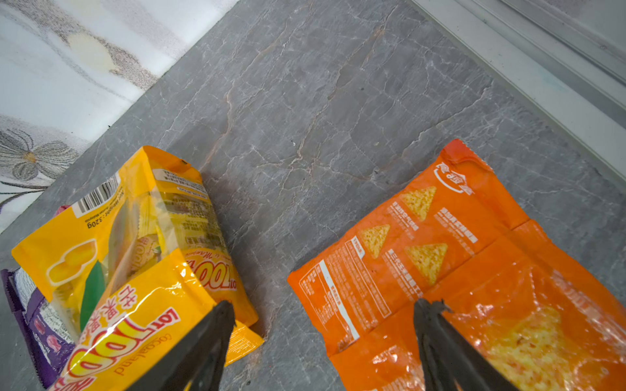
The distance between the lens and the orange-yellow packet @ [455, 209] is 12.4 cm.
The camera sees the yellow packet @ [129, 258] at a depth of 13.9 cm.
